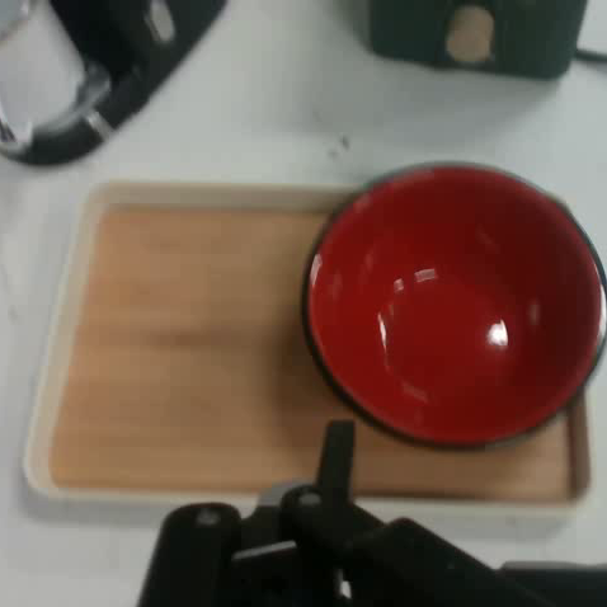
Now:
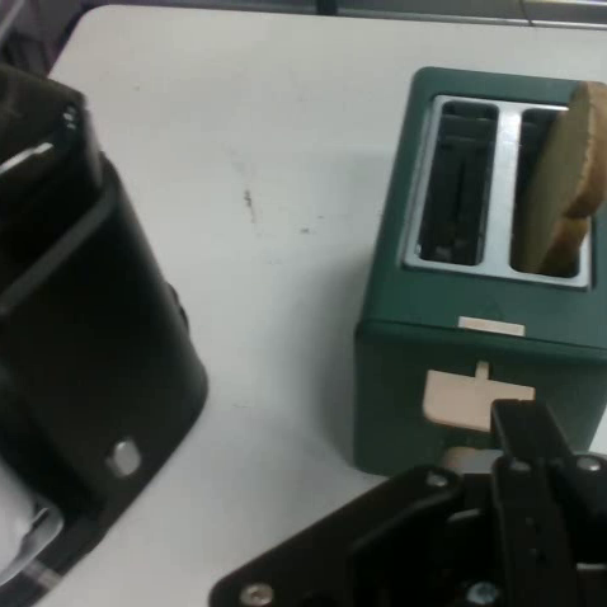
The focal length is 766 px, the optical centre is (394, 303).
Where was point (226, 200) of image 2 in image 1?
out of view
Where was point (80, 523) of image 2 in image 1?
[126, 83]
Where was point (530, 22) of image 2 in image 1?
out of view
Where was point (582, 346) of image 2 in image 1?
out of view
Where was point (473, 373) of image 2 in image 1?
out of view
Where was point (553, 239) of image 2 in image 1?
out of view
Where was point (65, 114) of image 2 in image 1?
out of view
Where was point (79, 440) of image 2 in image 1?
out of view
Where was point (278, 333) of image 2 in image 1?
out of view
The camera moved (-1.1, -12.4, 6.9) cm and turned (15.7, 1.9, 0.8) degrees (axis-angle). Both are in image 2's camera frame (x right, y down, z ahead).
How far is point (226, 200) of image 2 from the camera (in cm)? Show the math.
Same point in image 1: out of view, so can't triangulate
Depth ≈ 62.9 cm
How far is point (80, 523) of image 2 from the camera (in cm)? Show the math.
Same point in image 1: (126, 83)
Lens distortion: small
Without the rotation = (126, 83) rotated by (-15.7, -1.9, -0.8) degrees = (106, 301)
Parallax in y = 301 - 523 = -222 px
Pixels from centre = 301 - 303 = -2 px
Depth = (focal length * move down - pixels from centre * move ahead) / parallax = (766 * (-12.4) - (-2) * 6.9) / (-222) = (-9498.4 - (-13.8)) / (-222) = -9484.6 / (-222) = 42.7 cm
